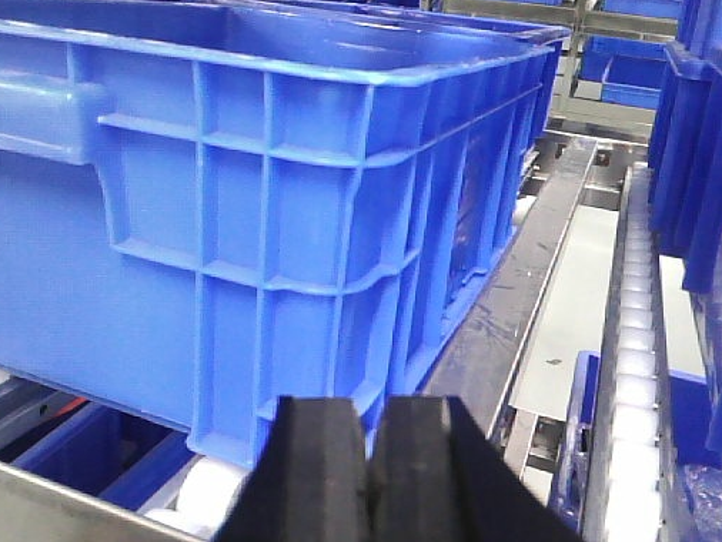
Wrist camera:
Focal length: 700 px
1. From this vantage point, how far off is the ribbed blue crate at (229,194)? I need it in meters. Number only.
0.249
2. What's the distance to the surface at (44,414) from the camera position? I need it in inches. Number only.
14.7
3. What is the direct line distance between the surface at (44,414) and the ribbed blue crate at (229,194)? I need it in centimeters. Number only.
19.9
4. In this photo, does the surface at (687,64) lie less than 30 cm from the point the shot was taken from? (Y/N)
N
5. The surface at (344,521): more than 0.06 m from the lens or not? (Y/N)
Y
